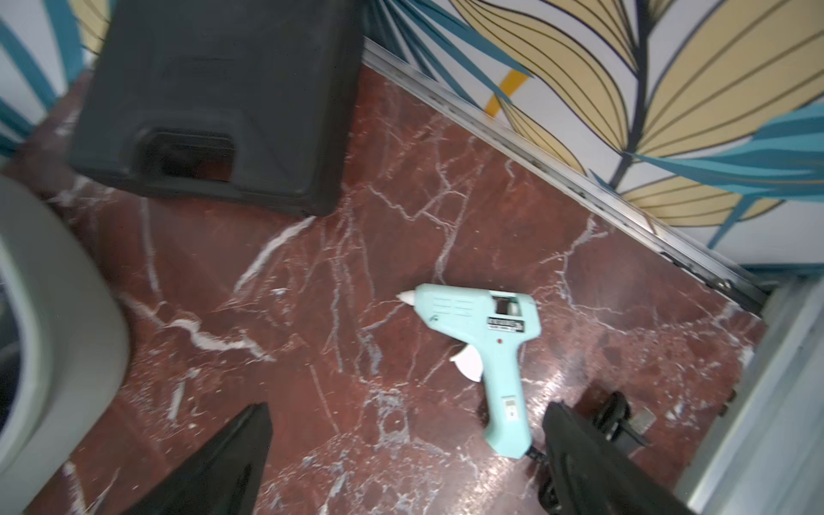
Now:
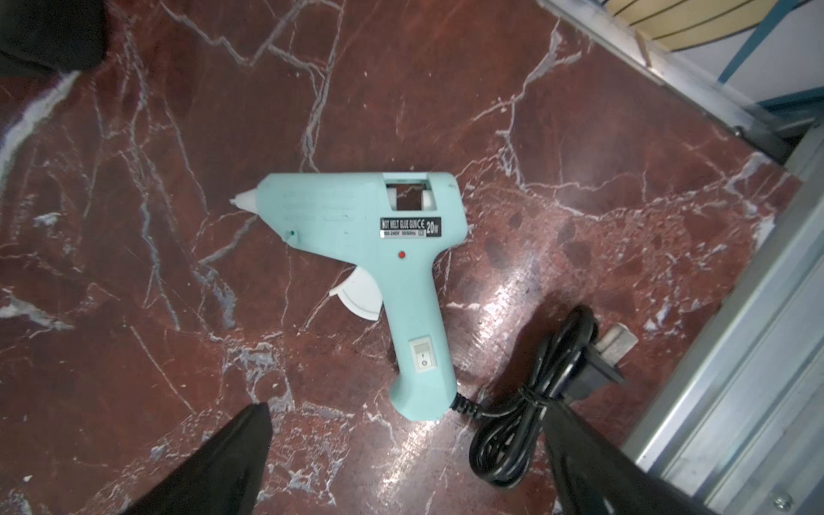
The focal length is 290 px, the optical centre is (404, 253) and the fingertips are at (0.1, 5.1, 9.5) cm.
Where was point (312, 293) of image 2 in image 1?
[431, 358]
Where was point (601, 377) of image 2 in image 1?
[633, 442]
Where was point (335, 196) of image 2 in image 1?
[462, 301]
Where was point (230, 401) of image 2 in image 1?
[365, 429]
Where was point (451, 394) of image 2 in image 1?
[528, 441]
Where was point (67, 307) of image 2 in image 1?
[275, 347]
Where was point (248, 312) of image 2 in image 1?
[387, 366]
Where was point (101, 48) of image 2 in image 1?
[336, 206]
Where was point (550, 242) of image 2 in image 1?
[593, 345]
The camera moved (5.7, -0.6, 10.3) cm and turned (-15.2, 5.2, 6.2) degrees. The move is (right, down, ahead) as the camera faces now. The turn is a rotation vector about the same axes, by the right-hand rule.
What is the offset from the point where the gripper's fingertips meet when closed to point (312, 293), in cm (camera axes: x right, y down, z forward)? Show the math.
Match in image 1: (431, 358)
Lens distortion: small
Corrected for the turn = (431, 358) rotated by (15.2, -5.2, -6.2) degrees = (410, 275)
Shift in x = 410 − 312 = 98 px
Pixels from centre = 410 − 404 = 6 px
Depth = (focal length × move right − pixels from centre × move ahead) / shift = (290 × 5.7 − 6 × 10.3) / 98 = (1653 − 61.8) / 98 = 1591.2 / 98 = 16.2 cm
Right of the camera = (x − centre x) × depth / focal length = (312 − 404) × 16.2 / 290 = -5.1 cm
Down from the camera = (y − centre y) × depth / focal length = (293 − 253) × 16.2 / 290 = 2.2 cm
From the fingertips = (right, down, depth) − fingertips = (-5.1, 2.2, 16.2) − (0.1, 5.1, 9.5) = (-5.2, -2.9, 6.7) cm
If I closed now, would that point be between the fingertips? no
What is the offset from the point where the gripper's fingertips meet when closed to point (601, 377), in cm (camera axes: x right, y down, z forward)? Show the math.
Match in image 1: (633, 442)
Lens distortion: small, but non-square pixels can throw off triangulation
Depth ≈ 13.1 cm
Right of the camera ≈ 8.9 cm
Down from the camera ≈ 5.2 cm
From the fingertips = (right, down, depth) − fingertips = (8.9, 5.2, 13.1) − (0.1, 5.1, 9.5) = (8.8, 0.1, 3.6) cm
If I closed now, would that point be between the fingertips? no
